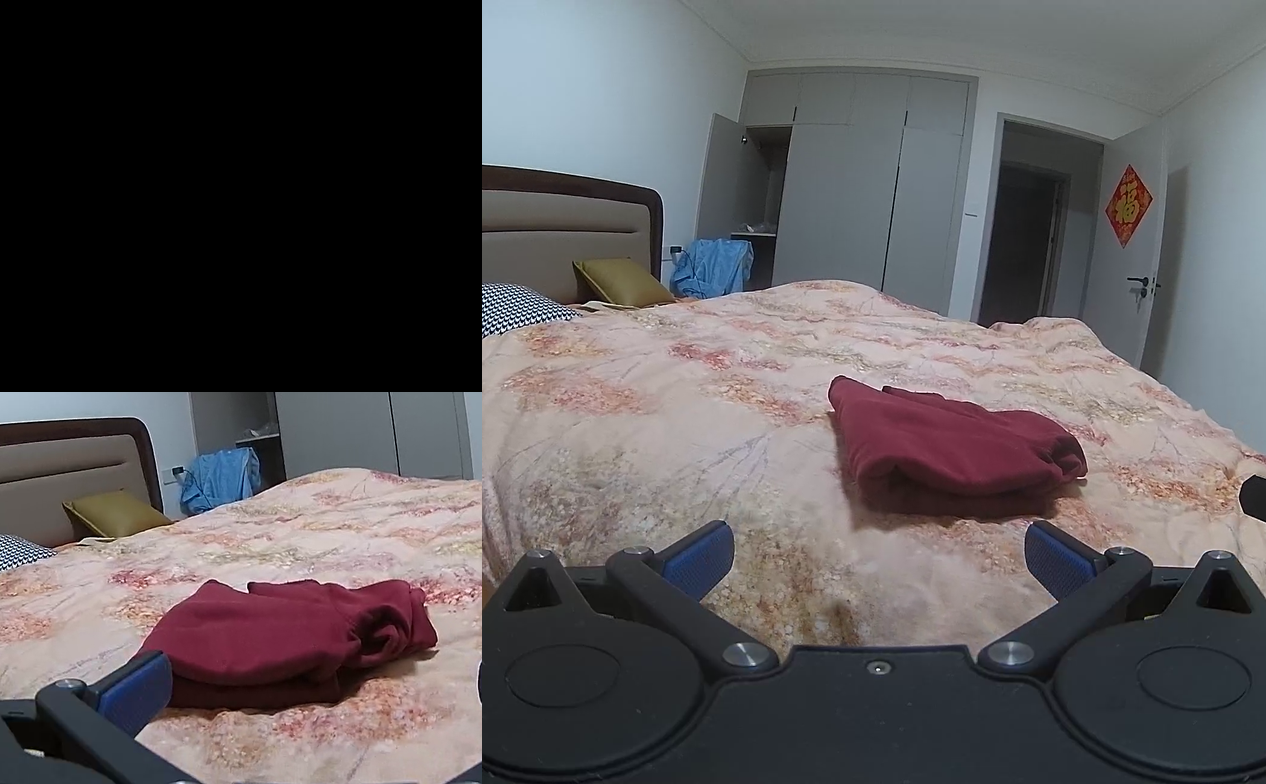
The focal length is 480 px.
the spot at (99, 523) vs the spot at (144, 439), which is further away

the spot at (144, 439)

How far does the camera sit from the spot at (441, 476)? Round it. Say it as you would aloud.

two hundred eighty-six centimetres

Find which of the spot at (105, 521) and the spot at (227, 488) lies farther from the camera.

the spot at (227, 488)

Tell me how much more distant the spot at (349, 458) is than the spot at (351, 613). Round it. Say it as you would aloud.

two hundred sixty-seven centimetres

